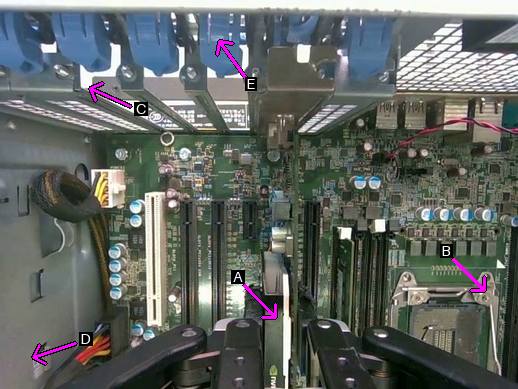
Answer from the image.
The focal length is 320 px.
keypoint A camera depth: 0.13 meters
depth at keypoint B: 0.22 meters
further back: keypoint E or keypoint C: Keypoint C
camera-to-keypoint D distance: 0.15 meters
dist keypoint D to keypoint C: 0.13 meters
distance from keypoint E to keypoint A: 0.10 meters
